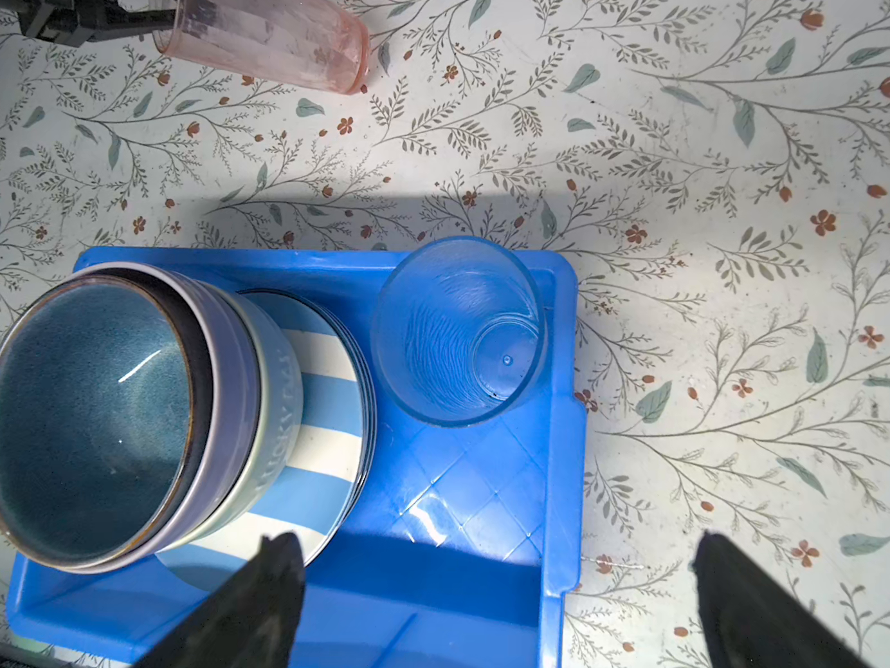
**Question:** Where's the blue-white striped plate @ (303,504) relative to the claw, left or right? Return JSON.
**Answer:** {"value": "left"}

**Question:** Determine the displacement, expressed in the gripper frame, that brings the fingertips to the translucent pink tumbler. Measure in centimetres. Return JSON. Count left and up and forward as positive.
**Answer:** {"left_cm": 17, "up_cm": 12, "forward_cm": 29}

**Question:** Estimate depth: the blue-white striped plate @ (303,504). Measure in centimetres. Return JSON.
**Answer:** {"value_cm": 31}

